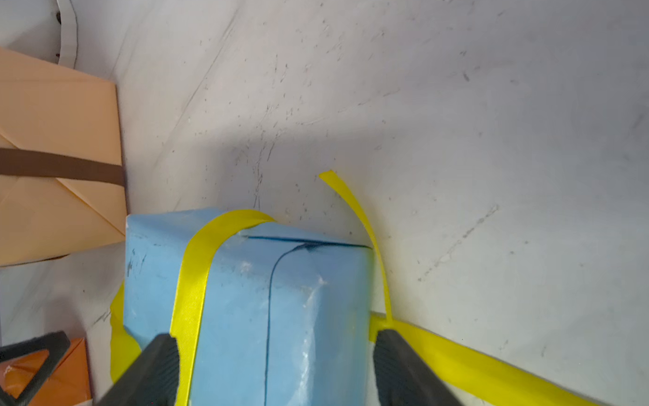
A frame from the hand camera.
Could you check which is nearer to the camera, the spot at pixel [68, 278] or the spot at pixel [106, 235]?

The spot at pixel [106, 235].

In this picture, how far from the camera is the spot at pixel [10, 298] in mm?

475 mm.

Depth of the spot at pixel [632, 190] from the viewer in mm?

153 mm.

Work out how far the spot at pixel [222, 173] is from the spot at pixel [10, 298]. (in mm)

540 mm.

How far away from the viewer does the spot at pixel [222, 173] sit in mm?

248 mm.

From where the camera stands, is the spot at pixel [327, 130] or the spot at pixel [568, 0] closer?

The spot at pixel [568, 0].

